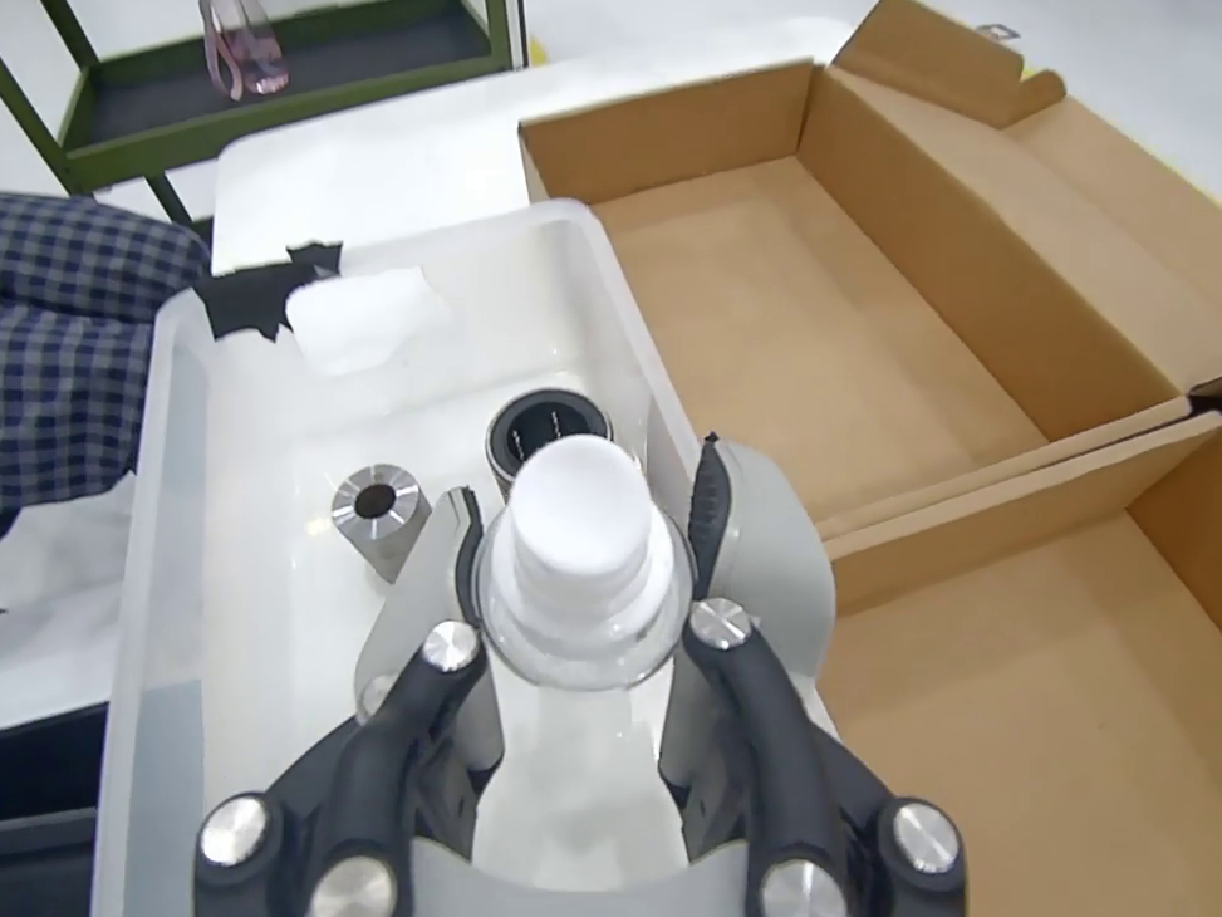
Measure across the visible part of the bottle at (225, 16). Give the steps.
Physical span ≈ 9.0 cm
Endpoints: (203, 24), (262, 5)
Span in pixels = √((262 − 203)² + (24 − 5)²) = 62 px
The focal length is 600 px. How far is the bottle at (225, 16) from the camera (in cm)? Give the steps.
Depth = focal length × physical span / span in pixels = 600 × 9.0 / 62 = 87.1 cm
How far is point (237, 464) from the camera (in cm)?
32.4
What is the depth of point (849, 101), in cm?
37.8
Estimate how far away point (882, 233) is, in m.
0.381
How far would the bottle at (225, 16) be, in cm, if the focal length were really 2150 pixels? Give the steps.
Depth = focal length × physical span / span in pixels = 2150 × 9.0 / 62 = 312.1 cm
